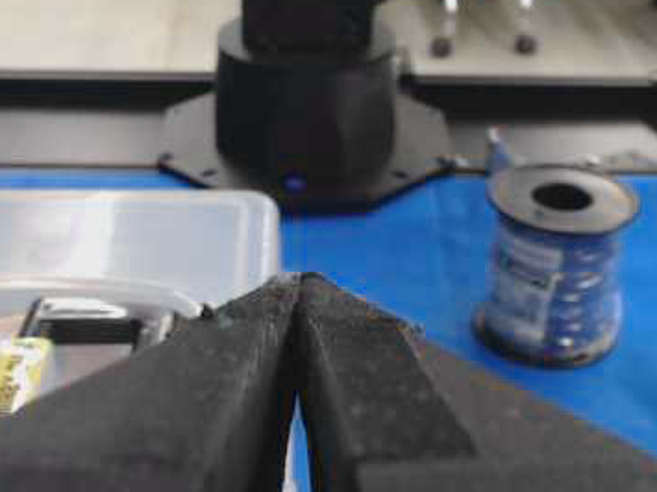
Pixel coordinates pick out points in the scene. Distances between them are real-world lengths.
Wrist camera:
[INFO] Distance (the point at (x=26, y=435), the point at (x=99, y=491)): 1.4 cm.
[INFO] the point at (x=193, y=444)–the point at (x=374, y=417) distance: 1.7 cm.
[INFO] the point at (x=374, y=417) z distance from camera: 10.3 cm.
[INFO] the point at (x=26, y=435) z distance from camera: 9.6 cm.
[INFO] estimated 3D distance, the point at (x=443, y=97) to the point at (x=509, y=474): 84.5 cm.
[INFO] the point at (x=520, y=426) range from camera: 10.0 cm.
